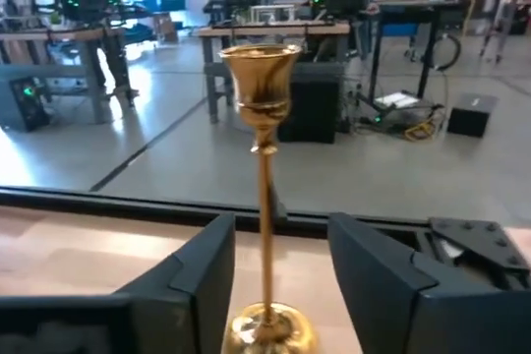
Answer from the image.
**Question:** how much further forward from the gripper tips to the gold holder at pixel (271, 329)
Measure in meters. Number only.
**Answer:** 0.053

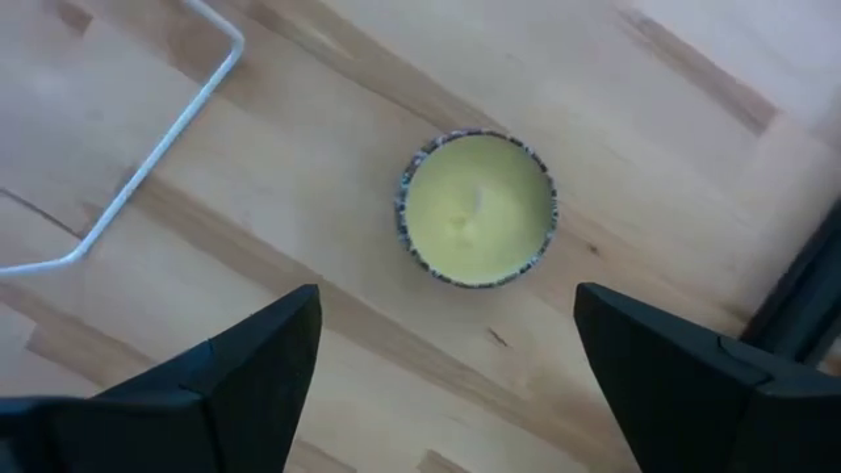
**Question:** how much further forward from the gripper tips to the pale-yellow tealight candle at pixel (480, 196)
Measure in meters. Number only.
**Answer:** 0.063

